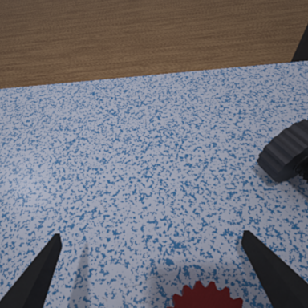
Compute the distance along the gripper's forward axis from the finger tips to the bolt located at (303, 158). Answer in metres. 0.037 metres
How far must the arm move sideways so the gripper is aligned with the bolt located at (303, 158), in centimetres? right: 10.5 centimetres
